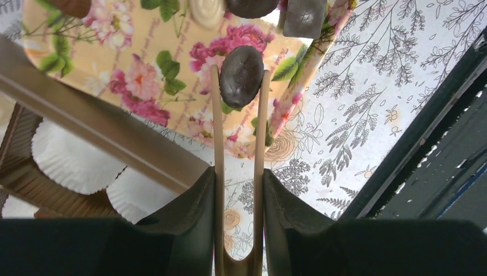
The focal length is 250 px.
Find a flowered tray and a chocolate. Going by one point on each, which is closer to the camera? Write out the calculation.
Flowered tray: pixel (134, 54), depth ≈ 20.1 cm
Chocolate: pixel (242, 66), depth ≈ 13.5 cm
Depths: 13.5 < 20.1
Answer: chocolate
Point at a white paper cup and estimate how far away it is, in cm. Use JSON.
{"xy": [78, 166], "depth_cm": 24.7}
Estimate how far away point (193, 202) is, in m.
0.090
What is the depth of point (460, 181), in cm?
25.3
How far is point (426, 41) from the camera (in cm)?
19.8
